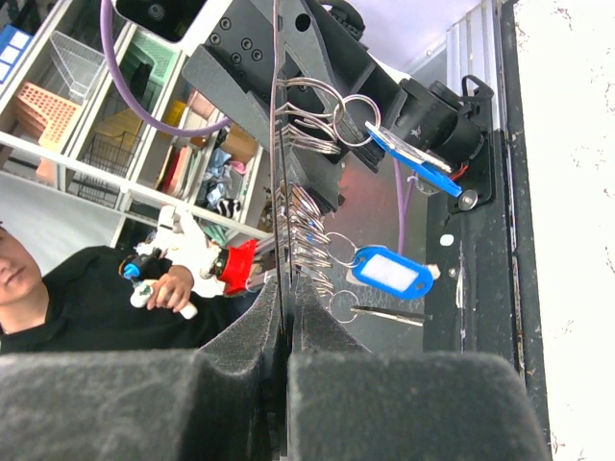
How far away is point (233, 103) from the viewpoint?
0.647ft

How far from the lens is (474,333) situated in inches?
17.43

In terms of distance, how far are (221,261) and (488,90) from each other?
83.0 centimetres

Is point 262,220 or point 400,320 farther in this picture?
point 262,220

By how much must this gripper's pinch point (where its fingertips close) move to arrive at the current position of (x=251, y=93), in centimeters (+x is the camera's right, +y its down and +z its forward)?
(-2.4, -9.1, 4.3)

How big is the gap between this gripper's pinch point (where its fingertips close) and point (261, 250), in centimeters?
97.9

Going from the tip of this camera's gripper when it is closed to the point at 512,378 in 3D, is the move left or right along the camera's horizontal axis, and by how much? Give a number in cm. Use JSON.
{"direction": "right", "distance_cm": 2.3}

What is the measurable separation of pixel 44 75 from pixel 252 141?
1.139 metres

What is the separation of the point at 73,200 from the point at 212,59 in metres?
2.504

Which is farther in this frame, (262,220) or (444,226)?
(262,220)

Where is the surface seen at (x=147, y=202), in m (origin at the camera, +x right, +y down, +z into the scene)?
(-0.961, -0.183, 2.212)

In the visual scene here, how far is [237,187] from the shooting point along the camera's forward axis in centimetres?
231.7

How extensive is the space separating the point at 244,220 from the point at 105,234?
917mm

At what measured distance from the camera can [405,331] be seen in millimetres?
535

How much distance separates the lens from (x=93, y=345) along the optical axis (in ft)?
2.823

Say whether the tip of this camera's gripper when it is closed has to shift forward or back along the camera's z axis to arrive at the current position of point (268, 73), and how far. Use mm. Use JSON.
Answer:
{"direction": "forward", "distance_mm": 55}

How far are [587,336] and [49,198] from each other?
2.621 metres

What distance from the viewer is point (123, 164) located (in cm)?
203.9

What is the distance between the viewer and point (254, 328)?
3.47 inches

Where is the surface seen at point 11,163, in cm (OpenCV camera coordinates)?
(-164.4, -38.2, 204.2)

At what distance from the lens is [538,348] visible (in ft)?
1.241

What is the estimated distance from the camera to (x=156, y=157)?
2.104 m

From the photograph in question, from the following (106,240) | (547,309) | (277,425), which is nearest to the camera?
(277,425)

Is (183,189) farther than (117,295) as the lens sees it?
Yes

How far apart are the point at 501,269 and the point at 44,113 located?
2.166m

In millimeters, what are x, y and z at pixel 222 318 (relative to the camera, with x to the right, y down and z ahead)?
(-265, 256, 1133)

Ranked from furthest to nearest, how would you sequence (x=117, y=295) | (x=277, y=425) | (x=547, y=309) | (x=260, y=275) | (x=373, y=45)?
(x=260, y=275) > (x=117, y=295) > (x=373, y=45) > (x=547, y=309) > (x=277, y=425)
